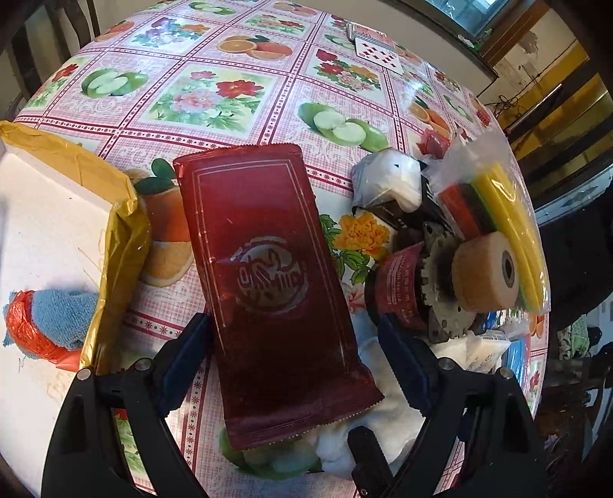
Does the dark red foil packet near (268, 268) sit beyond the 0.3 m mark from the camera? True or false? False
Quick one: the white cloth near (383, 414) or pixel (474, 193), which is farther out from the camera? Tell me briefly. The more distant is the white cloth near (383, 414).
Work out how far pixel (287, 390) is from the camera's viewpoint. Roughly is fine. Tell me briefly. Close to 0.10 m.
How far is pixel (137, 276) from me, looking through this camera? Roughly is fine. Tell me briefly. 0.10 m from the camera.
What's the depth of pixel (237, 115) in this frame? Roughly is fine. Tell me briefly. Looks like 0.16 m.
